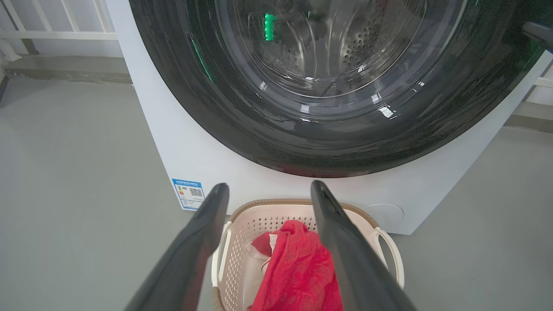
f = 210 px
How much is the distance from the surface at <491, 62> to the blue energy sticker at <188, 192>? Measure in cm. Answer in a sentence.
As the crow flies, the surface at <491, 62> to the blue energy sticker at <188, 192> is 52.8 cm.

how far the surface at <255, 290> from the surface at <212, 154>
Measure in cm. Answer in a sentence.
Measured in 3D, the distance from the surface at <255, 290> to the surface at <212, 154> is 27.0 cm.

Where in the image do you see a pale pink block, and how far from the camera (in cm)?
No pale pink block in view, so I can't say.

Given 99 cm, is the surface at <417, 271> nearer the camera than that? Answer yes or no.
Yes

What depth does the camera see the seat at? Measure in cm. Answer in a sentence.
I can't find the seat in this picture.

